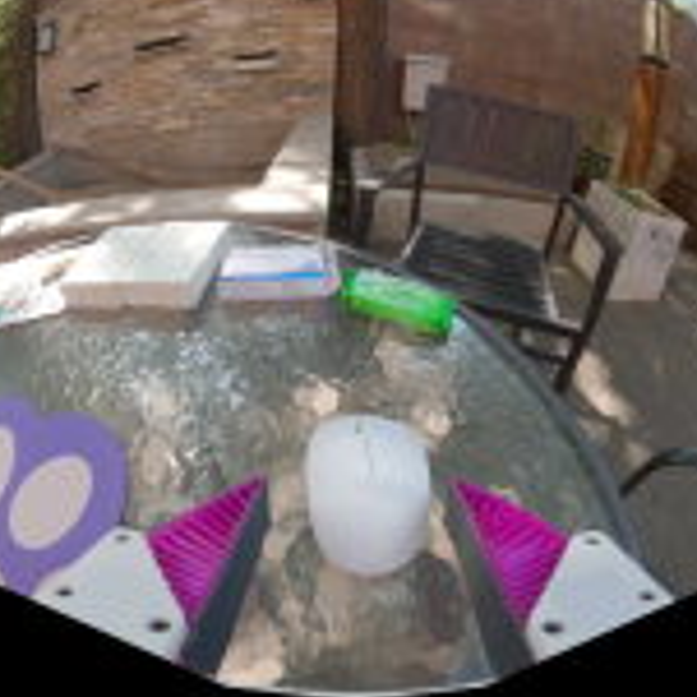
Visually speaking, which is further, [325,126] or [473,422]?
[325,126]

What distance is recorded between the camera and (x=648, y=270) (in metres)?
1.630

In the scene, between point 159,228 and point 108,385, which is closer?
point 108,385

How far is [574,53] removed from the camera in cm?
225.7

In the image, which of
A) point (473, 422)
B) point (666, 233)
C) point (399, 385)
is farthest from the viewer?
point (666, 233)

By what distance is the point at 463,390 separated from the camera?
10.92 inches

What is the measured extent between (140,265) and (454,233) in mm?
1020

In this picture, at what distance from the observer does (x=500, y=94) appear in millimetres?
2607

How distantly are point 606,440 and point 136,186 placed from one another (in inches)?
126.12

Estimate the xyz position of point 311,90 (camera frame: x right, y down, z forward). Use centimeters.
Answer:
(-27.1, -182.8, 243.6)

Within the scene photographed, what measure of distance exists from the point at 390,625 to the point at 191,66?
321.9 centimetres

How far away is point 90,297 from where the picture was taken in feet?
1.063

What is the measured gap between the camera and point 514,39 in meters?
2.265

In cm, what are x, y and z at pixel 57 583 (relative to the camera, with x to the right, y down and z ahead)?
(-7.8, 6.4, 7.0)

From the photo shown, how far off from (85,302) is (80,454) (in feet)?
0.587

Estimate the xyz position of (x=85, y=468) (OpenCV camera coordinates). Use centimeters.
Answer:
(-16.6, 7.7, 20.6)

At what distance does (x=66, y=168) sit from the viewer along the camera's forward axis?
102.05 inches

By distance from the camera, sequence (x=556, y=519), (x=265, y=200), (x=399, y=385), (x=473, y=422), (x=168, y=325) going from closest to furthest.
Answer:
(x=556, y=519), (x=473, y=422), (x=399, y=385), (x=168, y=325), (x=265, y=200)

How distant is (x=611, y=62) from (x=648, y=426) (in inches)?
127.77

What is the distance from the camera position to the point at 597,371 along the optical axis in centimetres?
134.2

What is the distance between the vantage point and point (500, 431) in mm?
250

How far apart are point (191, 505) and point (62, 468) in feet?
0.320

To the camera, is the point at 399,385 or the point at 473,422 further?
the point at 399,385
